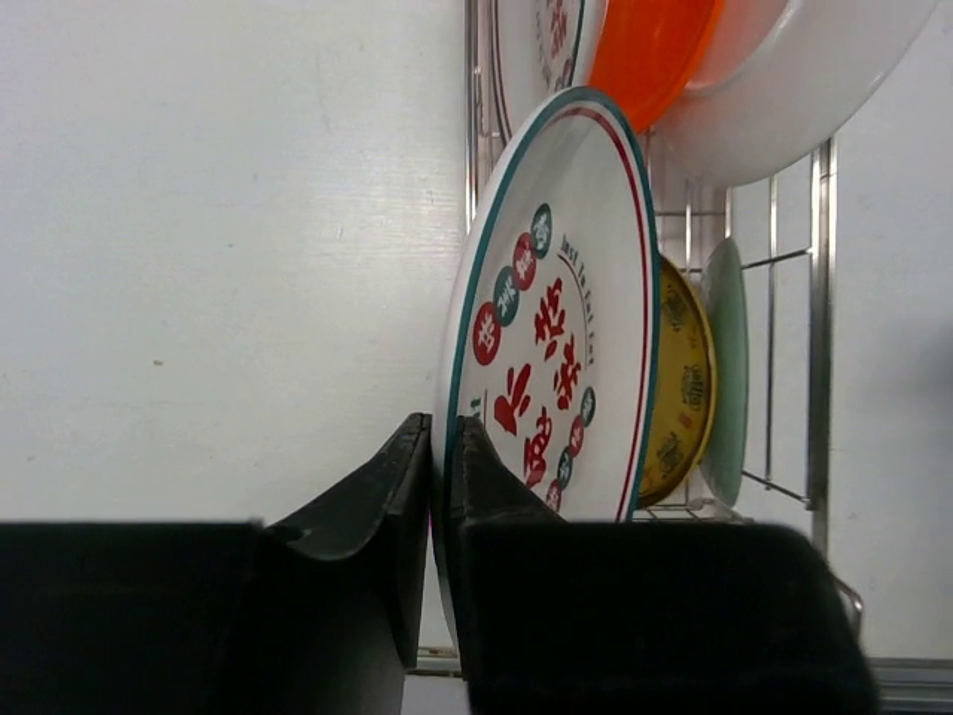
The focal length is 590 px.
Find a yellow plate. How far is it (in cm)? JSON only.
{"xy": [687, 380], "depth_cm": 29.6}
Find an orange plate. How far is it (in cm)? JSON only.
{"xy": [652, 43], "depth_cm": 28.8}
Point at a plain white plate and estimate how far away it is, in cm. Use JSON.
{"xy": [789, 67], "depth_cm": 24.6}
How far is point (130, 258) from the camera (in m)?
0.420
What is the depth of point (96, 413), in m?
0.428
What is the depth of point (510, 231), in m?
0.170
